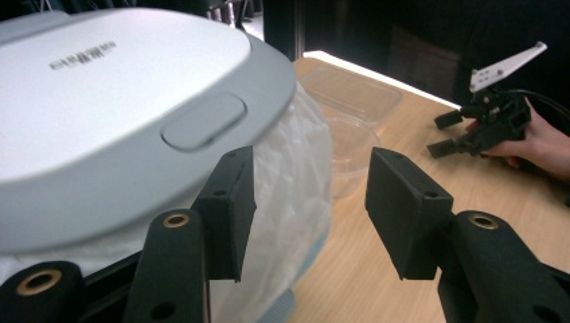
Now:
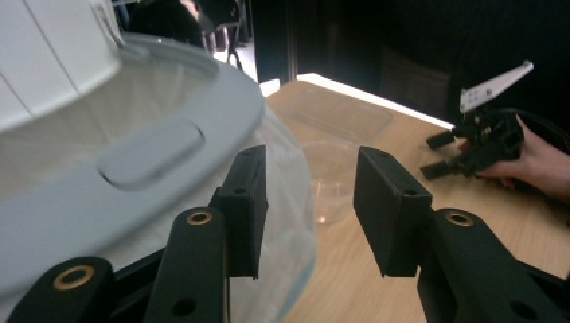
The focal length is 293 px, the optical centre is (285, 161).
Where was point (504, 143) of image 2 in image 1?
[511, 123]
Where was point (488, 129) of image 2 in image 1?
[497, 109]
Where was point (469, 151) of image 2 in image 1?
[476, 130]
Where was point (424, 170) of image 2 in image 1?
[430, 148]
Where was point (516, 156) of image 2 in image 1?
[522, 137]
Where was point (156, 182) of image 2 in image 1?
[211, 146]
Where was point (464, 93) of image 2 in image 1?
[475, 73]
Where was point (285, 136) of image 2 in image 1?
[312, 111]
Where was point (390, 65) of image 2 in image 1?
[399, 43]
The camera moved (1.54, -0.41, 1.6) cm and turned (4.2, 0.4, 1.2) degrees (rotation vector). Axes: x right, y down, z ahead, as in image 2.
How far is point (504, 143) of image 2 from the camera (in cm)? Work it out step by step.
Same point in image 1: (511, 123)
Lens distortion: small
Without the rotation = (511, 123) rotated by (-4.2, -0.4, -1.2) degrees = (506, 140)
Parallax in y = 140 − 143 = -3 px, too small to triangulate
Depth ≈ 37.9 cm
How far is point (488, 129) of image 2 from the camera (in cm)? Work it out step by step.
Same point in image 1: (497, 109)
Lens distortion: small
Without the rotation = (497, 109) rotated by (-4.2, -0.4, -1.2) degrees = (491, 127)
Parallax in x = 491 − 488 = 3 px, too small to triangulate
Depth ≈ 38.5 cm
